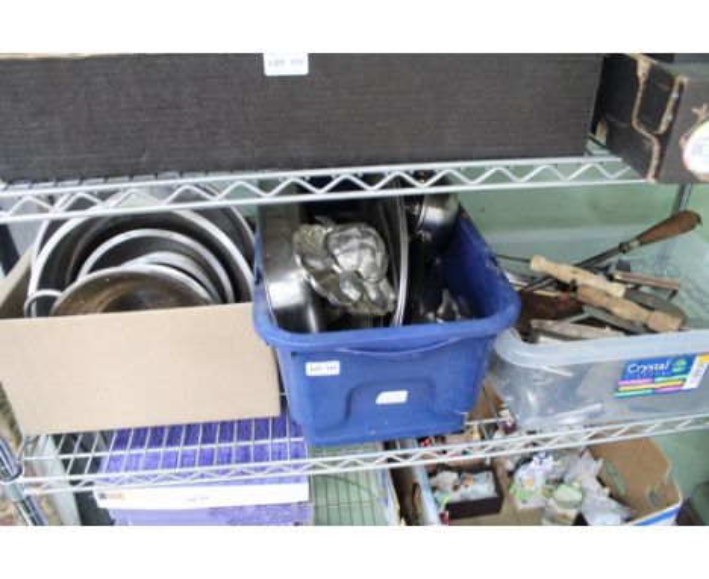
please estimate depth for the blue plastic crate at [396, 358]
Measure in centimeters. Answer in JSON. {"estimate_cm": 100.1}
How much distance separates the camera from the blue crate handle at [397, 352] (centimeters)? Answer in JSON. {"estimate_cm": 98.8}
Need depth of the cardboard box at [617, 475] from the camera. Measure in centimeters. Answer in JSON. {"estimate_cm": 145.2}
Figure out whether the surface at [258, 146] or the surface at [161, 356] is nearer the camera. Answer in JSON. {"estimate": "surface at [258, 146]"}
What's the depth of the surface at [384, 303] in this frame (centimeters)? Answer in JSON. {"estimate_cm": 102.0}
